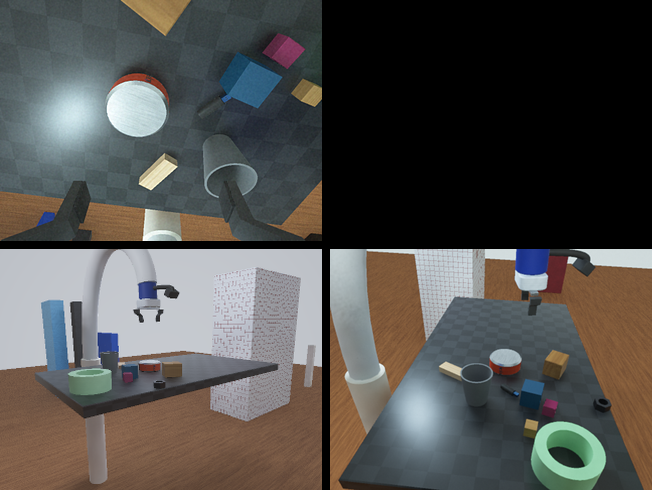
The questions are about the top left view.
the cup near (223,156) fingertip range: 17 cm
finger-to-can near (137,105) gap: 15 cm
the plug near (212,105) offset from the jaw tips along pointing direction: 17 cm
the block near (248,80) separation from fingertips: 17 cm
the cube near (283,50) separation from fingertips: 22 cm
